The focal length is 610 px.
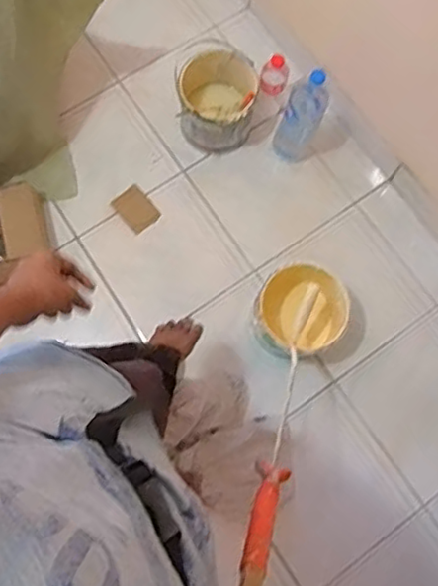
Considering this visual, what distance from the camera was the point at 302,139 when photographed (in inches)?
53.91

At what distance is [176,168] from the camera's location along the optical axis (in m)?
1.525

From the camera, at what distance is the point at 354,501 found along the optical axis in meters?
1.424

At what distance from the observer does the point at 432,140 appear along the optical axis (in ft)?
5.501

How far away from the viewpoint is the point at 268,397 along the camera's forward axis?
4.690ft

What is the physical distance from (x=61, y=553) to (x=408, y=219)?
4.794 feet

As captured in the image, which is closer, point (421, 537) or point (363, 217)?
point (421, 537)

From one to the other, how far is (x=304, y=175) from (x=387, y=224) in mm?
251

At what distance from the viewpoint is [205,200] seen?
152.6 cm

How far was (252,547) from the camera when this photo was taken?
29.22 inches

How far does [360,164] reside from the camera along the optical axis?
1516 millimetres

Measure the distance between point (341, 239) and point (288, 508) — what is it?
0.650m

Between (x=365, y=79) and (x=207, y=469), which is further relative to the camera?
(x=365, y=79)

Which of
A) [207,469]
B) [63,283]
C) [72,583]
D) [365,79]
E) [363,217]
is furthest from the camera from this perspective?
[365,79]

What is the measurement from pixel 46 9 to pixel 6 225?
0.501 m

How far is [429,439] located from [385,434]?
0.101m

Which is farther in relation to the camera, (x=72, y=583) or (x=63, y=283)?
(x=63, y=283)

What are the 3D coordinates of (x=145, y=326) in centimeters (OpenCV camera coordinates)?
(-17.5, 7.1, 147.4)

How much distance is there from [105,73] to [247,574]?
1277 mm

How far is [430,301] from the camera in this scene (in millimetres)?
1512

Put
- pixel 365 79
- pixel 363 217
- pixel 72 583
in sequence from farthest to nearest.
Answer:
pixel 365 79 → pixel 363 217 → pixel 72 583

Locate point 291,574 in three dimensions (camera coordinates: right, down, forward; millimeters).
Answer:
(152, 583, 1386)

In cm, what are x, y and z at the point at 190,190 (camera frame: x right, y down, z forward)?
(-7.3, -26.6, 152.5)
